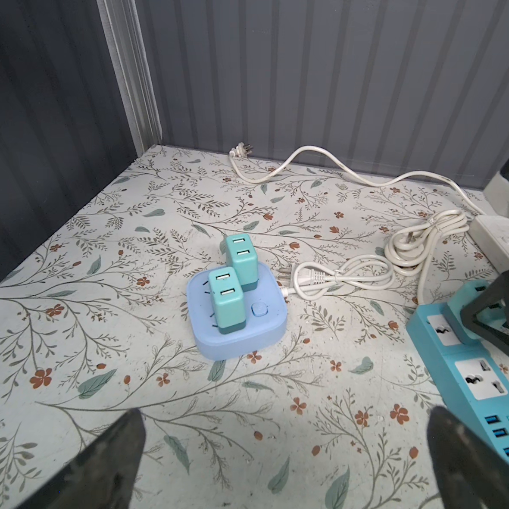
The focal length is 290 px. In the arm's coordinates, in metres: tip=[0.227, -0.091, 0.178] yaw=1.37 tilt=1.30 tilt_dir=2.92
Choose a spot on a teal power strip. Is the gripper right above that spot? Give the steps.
Teal power strip: at (479, 394)
Spot straight below the gripper: below the picture
Gap right in the picture ≈ 0.182 m
Gap up in the picture ≈ 0.077 m
Picture right, in the arm's axes = (cos(yaw), sin(yaw)) = (cos(1.37), sin(1.37)) = (0.199, 0.980)
Picture up, in the arm's axes = (-sin(yaw), cos(yaw)) = (-0.980, 0.199)
Move = gap right × picture right + gap up × picture up = 0.182 × (0.199, 0.980) + 0.077 × (-0.980, 0.199) = (-0.039, 0.194) m
Goal = tip + move = (0.227, -0.091) + (-0.039, 0.194) = (0.188, 0.103) m
Length of the move = √((-0.039)² + 0.194²) = 0.198 m
Lined up (within 0.02 m)? 0.198 ≥ 0.02, so no
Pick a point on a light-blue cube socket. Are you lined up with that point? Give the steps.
Light-blue cube socket: at (240, 250)
Spot straight below the gripper: below the picture
Gap right in the picture ≈ -0.036 m
Gap up in the picture ≈ 0.187 m
Picture right, in the arm's axes = (cos(yaw), sin(yaw)) = (cos(1.37), sin(1.37)) = (0.199, 0.980)
Picture up, in the arm's axes = (-sin(yaw), cos(yaw)) = (-0.980, 0.199)
Move = gap right × picture right + gap up × picture up = -0.036 × (0.199, 0.980) + 0.187 × (-0.980, 0.199) = (-0.190, 0.002) m
Goal = tip + move = (0.227, -0.091) + (-0.190, 0.002) = (0.037, -0.089) m
Length of the move = √((-0.190)² + 0.002²) = 0.190 m
Lined up (within 0.02 m)? 0.190 ≥ 0.02, so no
